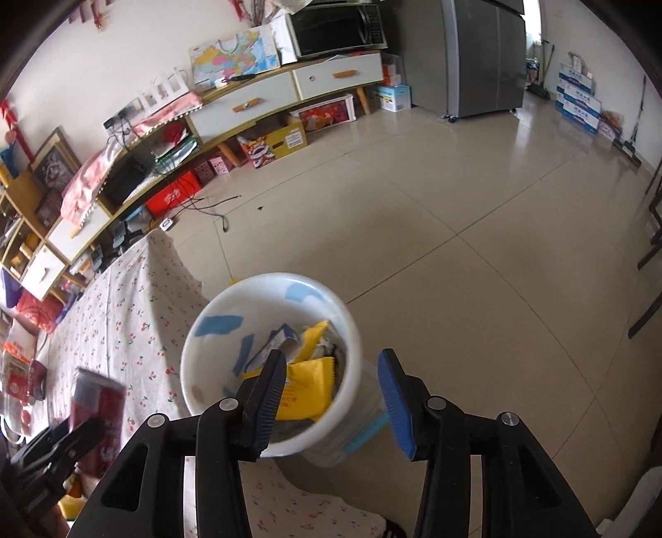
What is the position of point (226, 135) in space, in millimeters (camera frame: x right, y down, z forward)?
(-465, -681, 890)

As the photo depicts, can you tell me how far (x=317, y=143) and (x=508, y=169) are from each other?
0.851 metres

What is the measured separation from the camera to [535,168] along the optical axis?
2.470 feet

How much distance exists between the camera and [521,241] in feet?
1.931

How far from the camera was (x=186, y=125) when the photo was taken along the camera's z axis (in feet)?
2.687

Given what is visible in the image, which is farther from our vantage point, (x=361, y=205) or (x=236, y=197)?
(x=236, y=197)

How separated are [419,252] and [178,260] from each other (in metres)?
0.580

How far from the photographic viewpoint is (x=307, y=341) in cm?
29.0

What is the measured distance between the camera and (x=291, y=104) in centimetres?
92.0

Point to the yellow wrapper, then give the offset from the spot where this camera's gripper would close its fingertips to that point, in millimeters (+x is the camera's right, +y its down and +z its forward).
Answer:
(308, 387), offset (-25, 60, 115)

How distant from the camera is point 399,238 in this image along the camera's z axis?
668 mm

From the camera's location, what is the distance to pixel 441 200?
2.367 ft

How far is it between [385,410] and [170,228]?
1091mm

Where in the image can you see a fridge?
(476,54)

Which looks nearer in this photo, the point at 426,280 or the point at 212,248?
the point at 426,280

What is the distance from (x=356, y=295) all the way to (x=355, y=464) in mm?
374

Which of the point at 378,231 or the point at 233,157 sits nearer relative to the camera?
the point at 378,231

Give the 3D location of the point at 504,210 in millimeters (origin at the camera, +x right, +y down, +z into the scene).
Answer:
(554, -261, 659)

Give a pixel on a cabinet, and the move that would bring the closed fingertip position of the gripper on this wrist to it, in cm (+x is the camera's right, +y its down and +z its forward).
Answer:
(265, 99), offset (-29.3, -86.8, 72.1)

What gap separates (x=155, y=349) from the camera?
245mm

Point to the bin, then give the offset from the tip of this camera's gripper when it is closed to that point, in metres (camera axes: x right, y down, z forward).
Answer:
[199,327], offset (-0.150, 0.004, 0.127)
